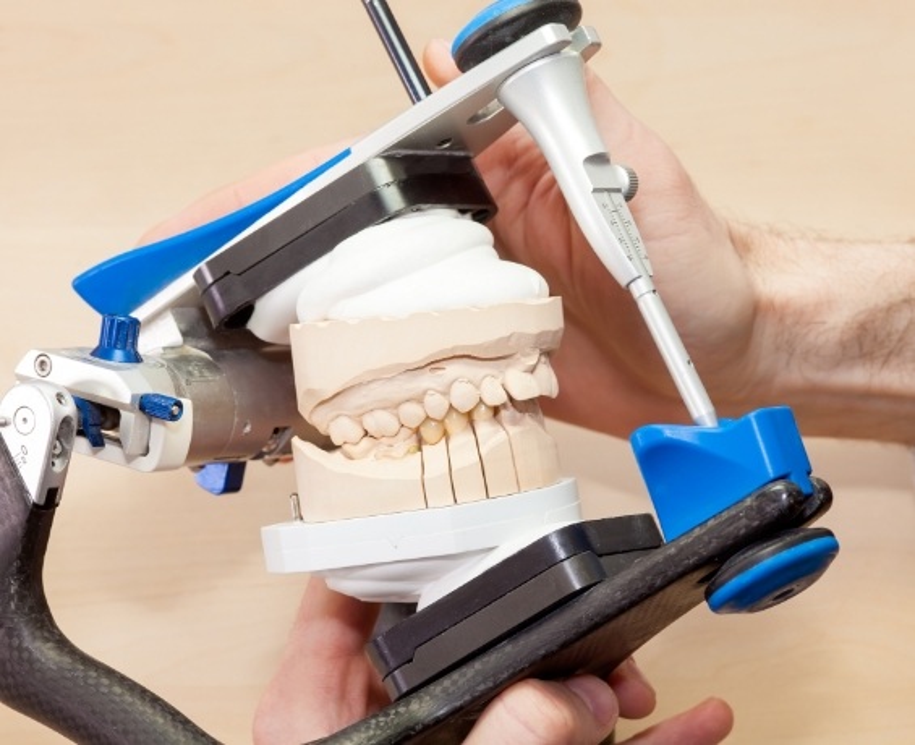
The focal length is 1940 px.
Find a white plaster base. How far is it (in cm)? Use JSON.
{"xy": [420, 543], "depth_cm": 49.1}
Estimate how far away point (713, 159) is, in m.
0.742
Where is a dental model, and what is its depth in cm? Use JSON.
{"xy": [426, 399], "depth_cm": 49.4}
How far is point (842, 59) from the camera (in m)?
0.753
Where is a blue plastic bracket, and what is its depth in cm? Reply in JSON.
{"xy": [718, 464], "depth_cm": 47.0}
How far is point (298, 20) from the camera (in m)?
0.743
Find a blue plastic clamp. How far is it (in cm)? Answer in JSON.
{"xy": [177, 253], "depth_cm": 53.5}
